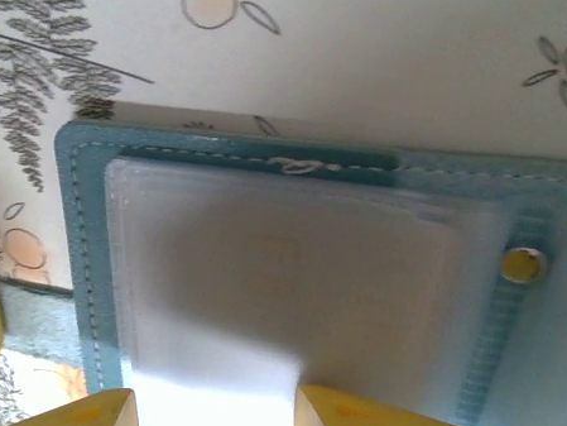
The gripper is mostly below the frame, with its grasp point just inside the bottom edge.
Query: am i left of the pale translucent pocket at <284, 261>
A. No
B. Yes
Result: B.
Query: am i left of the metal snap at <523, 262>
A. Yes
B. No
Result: A.
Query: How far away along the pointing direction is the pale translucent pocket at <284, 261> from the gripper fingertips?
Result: 0.2in.
